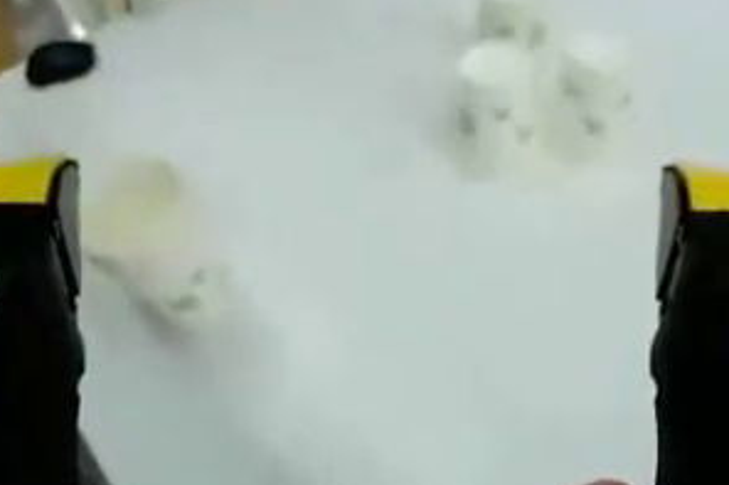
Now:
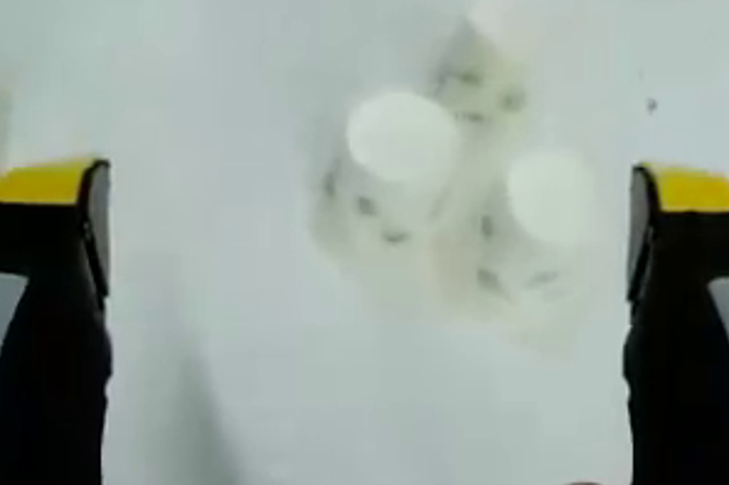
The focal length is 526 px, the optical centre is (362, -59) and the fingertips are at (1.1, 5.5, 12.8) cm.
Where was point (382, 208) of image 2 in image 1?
[511, 109]
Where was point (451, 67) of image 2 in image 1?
[488, 30]
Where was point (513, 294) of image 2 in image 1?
[610, 123]
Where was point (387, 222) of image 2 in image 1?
[517, 120]
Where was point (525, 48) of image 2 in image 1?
out of view
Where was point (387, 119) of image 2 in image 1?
[483, 56]
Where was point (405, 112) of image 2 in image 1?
[489, 50]
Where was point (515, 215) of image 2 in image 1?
[587, 65]
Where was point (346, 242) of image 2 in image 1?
[494, 154]
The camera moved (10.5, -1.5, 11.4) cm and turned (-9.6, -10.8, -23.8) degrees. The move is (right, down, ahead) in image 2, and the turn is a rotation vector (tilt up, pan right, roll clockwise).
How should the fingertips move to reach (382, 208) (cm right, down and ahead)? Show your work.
Match in image 1: (511, 109)
Lens distortion: large, but it has little effect on this depth
With the camera's turn undone = (511, 109) rotated by (9.6, 10.8, 23.8) degrees = (546, 91)
Parallax in x = 546 - 382 = 164 px
Pixels from centre = 546 - 362 = 184 px
Depth = (focal length · move right - pixels from centre · move ahead) / parallax = (526 · 10.5 - 184 · 11.4) / 164 = (5523 - 2097.6) / 164 = 3425.4 / 164 = 20.9 cm
Right of the camera ≈ 0.9 cm
Down from the camera ≈ 11.7 cm
From the fingertips = (right, down, depth) - fingertips = (0.9, 11.7, 20.9) - (1.1, 5.5, 12.8) = (-0.2, 6.2, 8.1) cm
Would the fingertips close on that exact spot? no
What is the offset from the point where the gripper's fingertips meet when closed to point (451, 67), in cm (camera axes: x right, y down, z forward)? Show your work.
Match in image 1: (488, 30)
Lens distortion: small
With the camera's turn undone = (488, 30) rotated by (9.6, 10.8, 23.8) degrees = (561, 11)
Parallax in x = 561 - 451 = 110 px
Pixels from centre = 561 - 362 = 199 px
Depth = (focal length · move right - pixels from centre · move ahead) / parallax = (526 · 10.5 - 199 · 11.4) / 110 = (5523 - 2268.6) / 110 = 3254.4 / 110 = 29.6 cm
Right of the camera ≈ 5.2 cm
Down from the camera ≈ 7.3 cm
From the fingertips = (right, down, depth) - fingertips = (5.2, 7.3, 29.6) - (1.1, 5.5, 12.8) = (4.1, 1.8, 16.8) cm
Would the fingertips close on that exact spot? no
